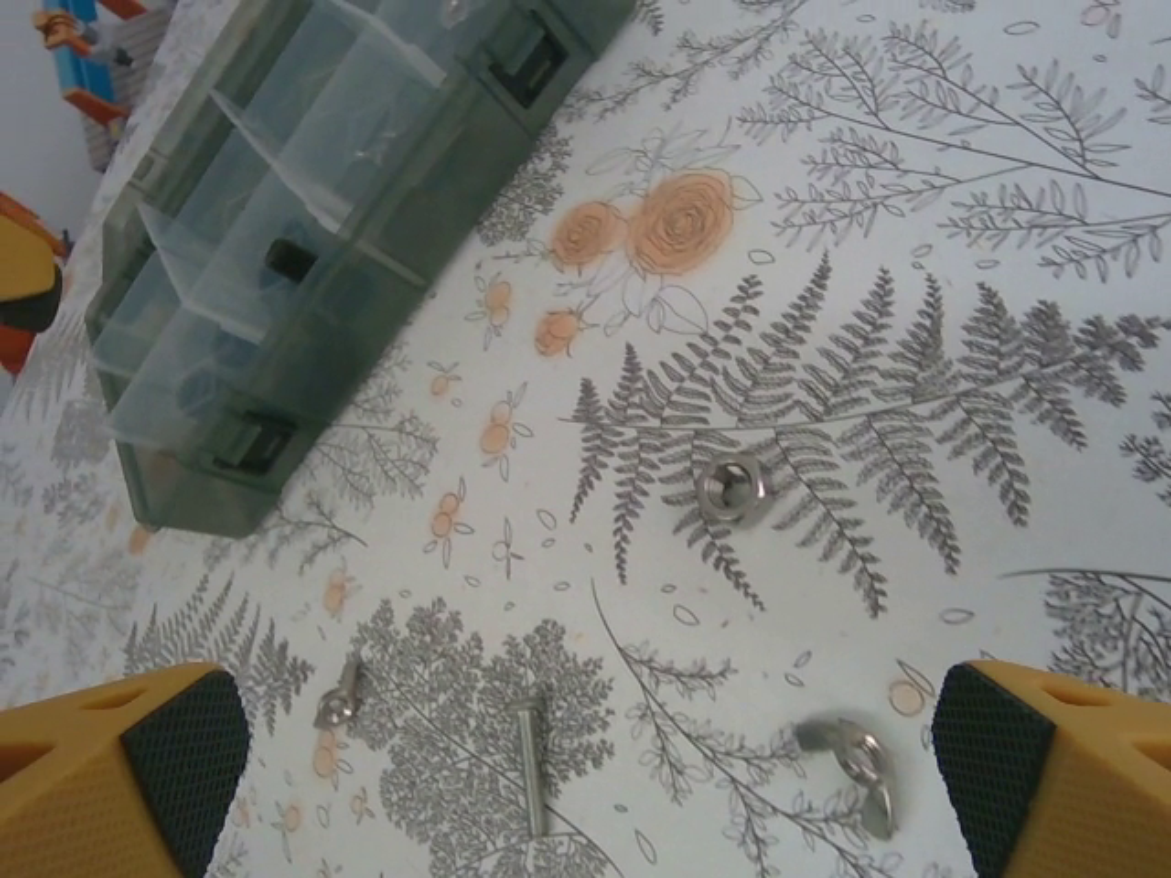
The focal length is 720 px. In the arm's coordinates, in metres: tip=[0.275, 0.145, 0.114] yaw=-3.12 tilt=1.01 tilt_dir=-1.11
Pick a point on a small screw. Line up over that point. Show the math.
Small screw: pixel (526, 708)
Going straight down, the gripper lands at: (833, 721)
Gap right in the image ~ -0.089 m
Gap up in the image ~ 0.006 m
Image right, in the arm's axes = (cos(yaw), sin(yaw)) = (cos(-3.12), sin(-3.12)) = (-1.000, -0.022)
Image up, in the arm's axes = (-sin(yaw), cos(yaw)) = (0.022, -1.000)
Move = gap right * image right + gap up * image up = -0.089 * (-1.000, -0.022) + 0.006 * (0.022, -1.000) = (0.089, -0.004) m
Target = tip + move = (0.275, 0.145) + (0.089, -0.004) = (0.364, 0.141) m
Distance to move = sqrt(0.089**2 + (-0.004)**2) = 0.089 m
Already lined up (within 0.02 m)? 0.089 >= 0.02, so no
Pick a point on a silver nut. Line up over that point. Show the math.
Silver nut: pixel (729, 485)
Going straight down, the gripper lands at: (833, 721)
Gap right in the image ~ -0.020 m
Gap up in the image ~ 0.062 m
Image right, in the arm's axes = (cos(yaw), sin(yaw)) = (cos(-3.12), sin(-3.12)) = (-1.000, -0.022)
Image up, in the arm's axes = (-sin(yaw), cos(yaw)) = (0.022, -1.000)
Move = gap right * image right + gap up * image up = -0.020 * (-1.000, -0.022) + 0.062 * (0.022, -1.000) = (0.021, -0.062) m
Target = tip + move = (0.275, 0.145) + (0.021, -0.062) = (0.296, 0.083) m
Distance to move = sqrt(0.021**2 + (-0.062)**2) = 0.065 m
Already lined up (within 0.02 m)? 0.065 >= 0.02, so no
